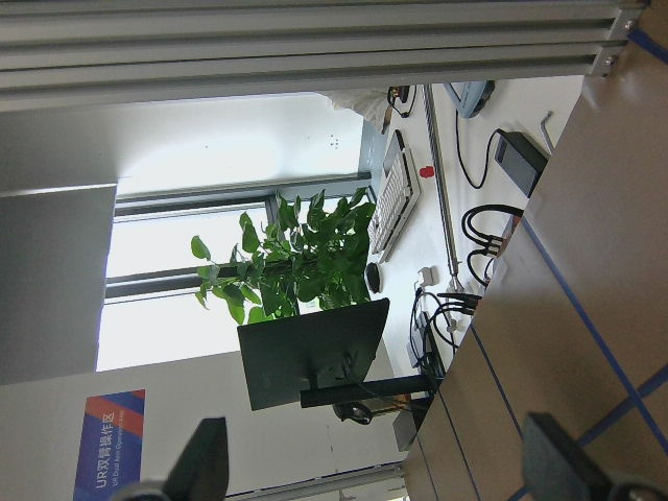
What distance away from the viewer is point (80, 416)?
2443 millimetres

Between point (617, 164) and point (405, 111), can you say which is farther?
point (405, 111)

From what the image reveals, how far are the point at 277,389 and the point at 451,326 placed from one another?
0.482 meters

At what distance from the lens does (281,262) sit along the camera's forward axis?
310.6cm

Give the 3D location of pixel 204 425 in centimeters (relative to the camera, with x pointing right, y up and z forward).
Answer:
(-3.8, -5.0, 14.0)

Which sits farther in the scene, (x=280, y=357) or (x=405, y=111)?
(x=405, y=111)

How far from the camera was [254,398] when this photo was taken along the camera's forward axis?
1235mm

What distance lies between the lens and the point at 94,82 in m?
0.343

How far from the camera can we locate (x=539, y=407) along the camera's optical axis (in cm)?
61.4

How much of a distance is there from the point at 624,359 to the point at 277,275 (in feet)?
8.914

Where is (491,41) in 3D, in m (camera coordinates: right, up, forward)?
(0.120, 0.163, 0.376)

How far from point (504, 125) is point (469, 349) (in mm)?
360

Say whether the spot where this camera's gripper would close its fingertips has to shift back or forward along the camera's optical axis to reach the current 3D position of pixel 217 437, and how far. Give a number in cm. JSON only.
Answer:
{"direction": "back", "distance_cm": 2.7}

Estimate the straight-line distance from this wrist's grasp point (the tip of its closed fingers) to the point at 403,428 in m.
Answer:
1.198

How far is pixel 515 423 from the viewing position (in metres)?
0.680

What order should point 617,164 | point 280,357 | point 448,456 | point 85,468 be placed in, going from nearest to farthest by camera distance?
point 617,164 → point 448,456 → point 280,357 → point 85,468

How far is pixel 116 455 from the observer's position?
2327mm

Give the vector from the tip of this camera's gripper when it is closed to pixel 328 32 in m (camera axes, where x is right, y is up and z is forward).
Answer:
(-0.018, 0.216, 0.192)

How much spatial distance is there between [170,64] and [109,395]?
259.7 centimetres

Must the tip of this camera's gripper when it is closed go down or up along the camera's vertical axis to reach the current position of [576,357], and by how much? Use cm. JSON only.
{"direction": "down", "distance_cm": 5.9}

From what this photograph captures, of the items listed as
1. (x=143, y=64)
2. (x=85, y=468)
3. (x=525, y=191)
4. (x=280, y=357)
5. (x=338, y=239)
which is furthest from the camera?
(x=338, y=239)

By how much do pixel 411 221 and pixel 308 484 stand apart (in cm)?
71.8

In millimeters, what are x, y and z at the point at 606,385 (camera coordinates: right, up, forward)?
(272, -136, 487)

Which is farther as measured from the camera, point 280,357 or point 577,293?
point 280,357

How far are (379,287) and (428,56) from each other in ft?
4.099

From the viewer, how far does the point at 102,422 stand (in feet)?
7.985

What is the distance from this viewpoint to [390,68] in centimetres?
37.9
